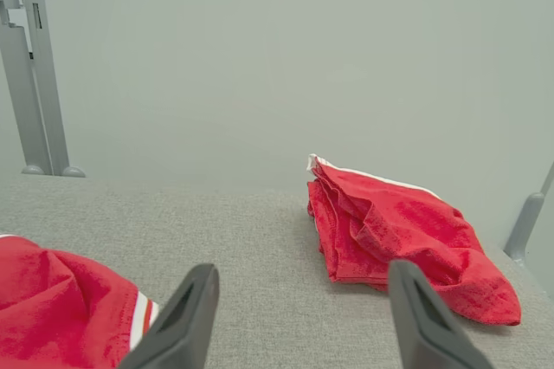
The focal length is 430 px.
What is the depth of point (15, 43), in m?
0.660
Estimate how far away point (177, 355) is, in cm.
8.3
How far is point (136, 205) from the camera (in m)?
0.400
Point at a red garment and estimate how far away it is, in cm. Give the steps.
Location: (385, 222)
Edge pixels: (310, 214), (499, 271)
Apparent span = √((499 - 310)² + (271 - 214)²) = 197 px
True span ≈ 14.7 cm
Distance = focal length · true span / apparent span = 430 · 14.7 / 197 = 32.1 cm
